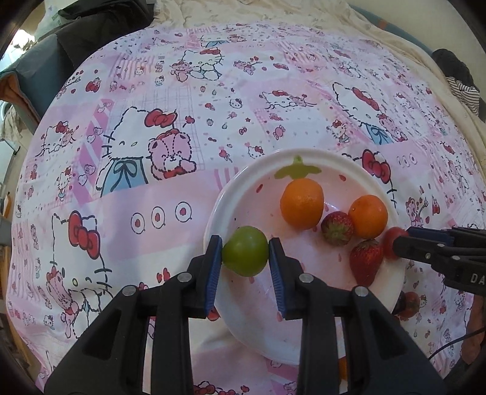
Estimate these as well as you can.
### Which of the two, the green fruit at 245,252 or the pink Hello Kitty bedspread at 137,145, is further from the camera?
the pink Hello Kitty bedspread

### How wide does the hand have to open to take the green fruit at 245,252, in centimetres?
around 2.7 centimetres

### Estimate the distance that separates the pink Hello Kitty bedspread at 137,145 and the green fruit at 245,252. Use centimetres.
around 15.4 centimetres

